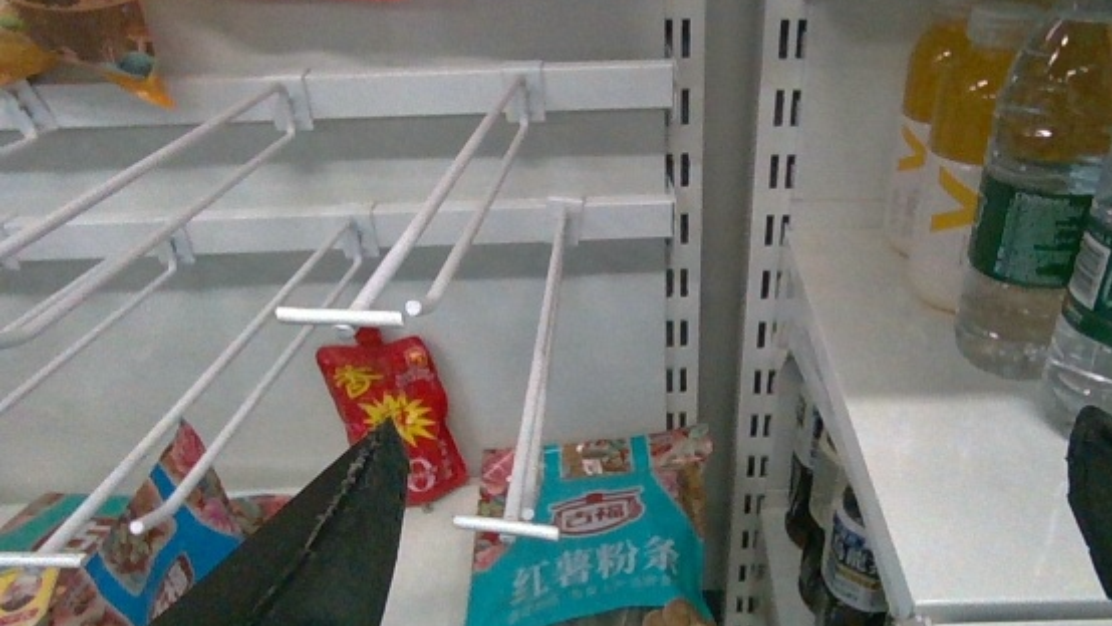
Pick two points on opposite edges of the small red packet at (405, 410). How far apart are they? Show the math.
True span ~ 8.7 cm
Endpoints: (347, 435), (445, 395)
Span in the image = sqrt((445 - 347)**2 + (435 - 395)**2) = 106 px
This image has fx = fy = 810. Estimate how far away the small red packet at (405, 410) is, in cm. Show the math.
Depth = focal length * true span / span in the image = 810 * 8.7 / 106 = 66.5 cm
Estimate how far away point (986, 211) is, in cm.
41.6
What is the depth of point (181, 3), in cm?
49.6
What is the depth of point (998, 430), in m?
0.411
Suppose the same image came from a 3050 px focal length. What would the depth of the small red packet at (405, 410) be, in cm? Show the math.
Depth = focal length * true span / span in the image = 3050 * 8.7 / 106 = 250.3 cm
